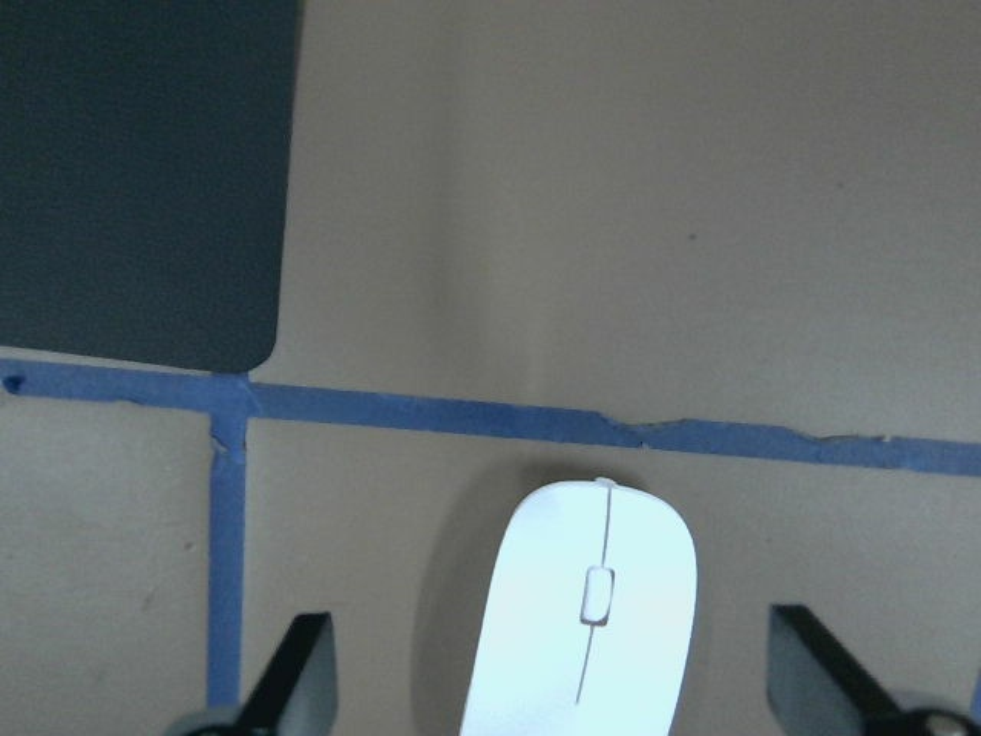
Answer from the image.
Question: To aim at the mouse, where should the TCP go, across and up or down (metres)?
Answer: 0.014 m right / 0.016 m down

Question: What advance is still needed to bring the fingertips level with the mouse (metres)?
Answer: 0.032 m

